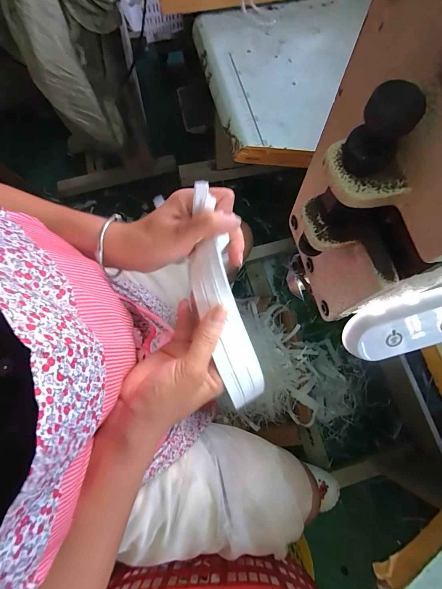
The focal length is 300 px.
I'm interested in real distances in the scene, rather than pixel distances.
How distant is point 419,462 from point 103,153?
5.055 ft

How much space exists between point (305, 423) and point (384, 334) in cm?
73.0

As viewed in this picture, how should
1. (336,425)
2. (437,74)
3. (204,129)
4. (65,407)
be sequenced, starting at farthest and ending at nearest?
(204,129) → (336,425) → (65,407) → (437,74)

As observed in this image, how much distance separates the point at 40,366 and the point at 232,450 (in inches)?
16.18

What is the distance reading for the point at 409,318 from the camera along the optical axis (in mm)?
171

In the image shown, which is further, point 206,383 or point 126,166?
point 126,166

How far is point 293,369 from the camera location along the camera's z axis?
2.863ft

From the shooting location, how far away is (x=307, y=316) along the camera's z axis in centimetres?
113.6

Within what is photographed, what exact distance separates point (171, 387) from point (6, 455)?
117 millimetres

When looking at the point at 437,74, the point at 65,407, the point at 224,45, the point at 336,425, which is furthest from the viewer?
the point at 336,425

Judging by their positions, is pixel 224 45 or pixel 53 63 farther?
pixel 53 63

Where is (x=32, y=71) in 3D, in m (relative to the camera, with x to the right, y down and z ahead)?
(-0.391, -0.461, 0.614)

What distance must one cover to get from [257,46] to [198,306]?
50.8 cm

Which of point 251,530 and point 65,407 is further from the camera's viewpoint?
point 251,530

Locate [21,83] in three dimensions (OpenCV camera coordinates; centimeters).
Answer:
(-86.2, -90.8, 127.9)

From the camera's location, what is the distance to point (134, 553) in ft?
1.42

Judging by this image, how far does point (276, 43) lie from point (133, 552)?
836 millimetres

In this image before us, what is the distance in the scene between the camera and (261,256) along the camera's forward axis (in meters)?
1.12

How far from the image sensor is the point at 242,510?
43.7 centimetres

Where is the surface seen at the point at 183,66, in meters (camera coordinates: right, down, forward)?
(-0.171, -1.052, 1.371)

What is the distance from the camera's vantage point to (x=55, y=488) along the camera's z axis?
0.653 ft

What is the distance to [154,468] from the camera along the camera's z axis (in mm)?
416

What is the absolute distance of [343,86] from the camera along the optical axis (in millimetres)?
105
